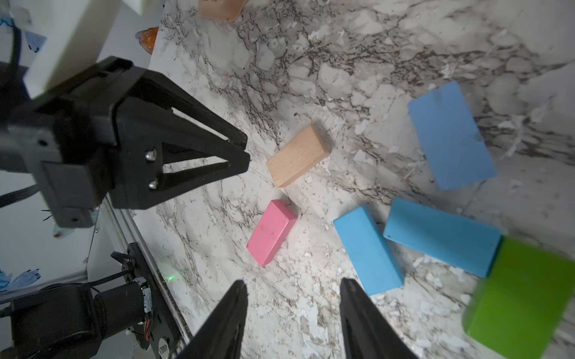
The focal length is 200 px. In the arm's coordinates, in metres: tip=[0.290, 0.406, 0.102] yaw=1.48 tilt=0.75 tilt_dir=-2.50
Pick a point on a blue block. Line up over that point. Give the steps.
Blue block: at (456, 151)
Where the gripper would land: (343, 252)
Gap right in the picture ≈ 0.074 m
Gap up in the picture ≈ 0.069 m
Picture right, in the arm's axes = (cos(yaw), sin(yaw)) = (cos(1.48), sin(1.48)) = (0.091, 0.996)
Picture up, in the arm's axes = (-sin(yaw), cos(yaw)) = (-0.996, 0.091)
Move = gap right * picture right + gap up * picture up = 0.074 * (0.091, 0.996) + 0.069 * (-0.996, 0.091) = (-0.062, 0.080) m
New position = tip + move = (0.290, 0.406) + (-0.062, 0.080) = (0.228, 0.486) m
Distance to move = sqrt((-0.062)^2 + 0.080^2) = 0.101 m
Lined up before moving (within 0.02 m)? 0.101 >= 0.02, so no
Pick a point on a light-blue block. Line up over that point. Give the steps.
Light-blue block: at (378, 269)
Where the gripper would land: (343, 252)
Gap right in the picture ≈ 0.027 m
Gap up in the picture ≈ -0.009 m
Picture right, in the arm's axes = (cos(yaw), sin(yaw)) = (cos(1.48), sin(1.48)) = (0.091, 0.996)
Picture up, in the arm's axes = (-sin(yaw), cos(yaw)) = (-0.996, 0.091)
Move = gap right * picture right + gap up * picture up = 0.027 * (0.091, 0.996) + (-0.009) * (-0.996, 0.091) = (0.011, 0.026) m
New position = tip + move = (0.290, 0.406) + (0.011, 0.026) = (0.301, 0.432) m
Distance to move = sqrt(0.011^2 + 0.026^2) = 0.028 m
Lined up before moving (within 0.02 m)? 0.028 >= 0.02, so no
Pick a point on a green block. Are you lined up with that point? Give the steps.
Green block: at (514, 313)
Where the gripper would land: (343, 252)
Gap right in the picture ≈ 0.096 m
Gap up in the picture ≈ -0.017 m
Picture right, in the arm's axes = (cos(yaw), sin(yaw)) = (cos(1.48), sin(1.48)) = (0.091, 0.996)
Picture up, in the arm's axes = (-sin(yaw), cos(yaw)) = (-0.996, 0.091)
Move = gap right * picture right + gap up * picture up = 0.096 * (0.091, 0.996) + (-0.017) * (-0.996, 0.091) = (0.026, 0.094) m
New position = tip + move = (0.290, 0.406) + (0.026, 0.094) = (0.316, 0.500) m
Distance to move = sqrt(0.026^2 + 0.094^2) = 0.098 m
Lined up (within 0.02 m)? 0.098 >= 0.02, so no
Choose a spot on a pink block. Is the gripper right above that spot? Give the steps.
Pink block: at (278, 218)
Where the gripper would land: (343, 252)
Gap right in the picture ≈ -0.062 m
Gap up in the picture ≈ 0.020 m
Picture right, in the arm's axes = (cos(yaw), sin(yaw)) = (cos(1.48), sin(1.48)) = (0.091, 0.996)
Picture up, in the arm's axes = (-sin(yaw), cos(yaw)) = (-0.996, 0.091)
Move = gap right * picture right + gap up * picture up = -0.062 * (0.091, 0.996) + 0.020 * (-0.996, 0.091) = (-0.026, -0.060) m
New position = tip + move = (0.290, 0.406) + (-0.026, -0.060) = (0.264, 0.346) m
Distance to move = sqrt((-0.026)^2 + (-0.060)^2) = 0.065 m
Lined up (within 0.02 m)? 0.065 >= 0.02, so no
